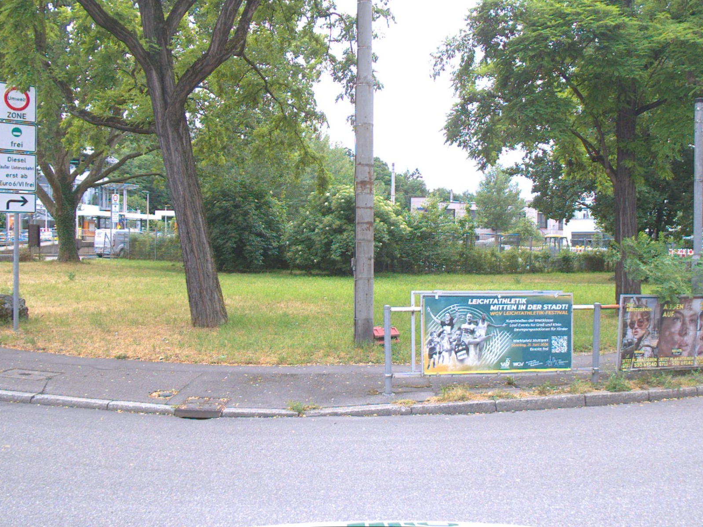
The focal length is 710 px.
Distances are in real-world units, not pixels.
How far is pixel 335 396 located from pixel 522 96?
8.07 meters

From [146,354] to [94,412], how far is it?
2.60 meters

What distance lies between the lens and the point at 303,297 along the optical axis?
1785 centimetres

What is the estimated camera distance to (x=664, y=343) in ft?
28.0

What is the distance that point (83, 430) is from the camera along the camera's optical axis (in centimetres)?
700

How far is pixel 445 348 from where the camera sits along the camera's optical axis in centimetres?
825

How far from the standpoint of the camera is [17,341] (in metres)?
11.4

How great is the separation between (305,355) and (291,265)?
26733mm

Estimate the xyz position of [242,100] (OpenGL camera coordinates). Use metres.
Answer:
(-2.50, 3.55, -16.25)

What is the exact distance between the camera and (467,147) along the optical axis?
1648 centimetres

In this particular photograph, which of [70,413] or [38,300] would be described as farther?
[38,300]

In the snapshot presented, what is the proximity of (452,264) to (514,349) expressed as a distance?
1035 inches

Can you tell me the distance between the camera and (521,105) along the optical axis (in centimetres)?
1352

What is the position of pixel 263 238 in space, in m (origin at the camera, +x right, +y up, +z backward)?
(-4.01, 1.10, -32.37)

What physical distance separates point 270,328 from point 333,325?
1.29m

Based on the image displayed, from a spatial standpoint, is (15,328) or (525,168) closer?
(15,328)

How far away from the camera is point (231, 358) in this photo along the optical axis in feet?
33.5

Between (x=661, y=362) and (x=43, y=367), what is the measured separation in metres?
8.13

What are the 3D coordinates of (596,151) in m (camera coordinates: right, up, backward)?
(5.53, 2.41, -15.91)

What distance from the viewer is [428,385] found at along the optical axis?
8.67 metres

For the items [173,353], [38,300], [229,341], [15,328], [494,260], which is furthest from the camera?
[494,260]

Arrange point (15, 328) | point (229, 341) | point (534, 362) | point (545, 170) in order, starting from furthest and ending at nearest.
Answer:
1. point (545, 170)
2. point (15, 328)
3. point (229, 341)
4. point (534, 362)

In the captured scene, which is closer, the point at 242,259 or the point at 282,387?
the point at 282,387
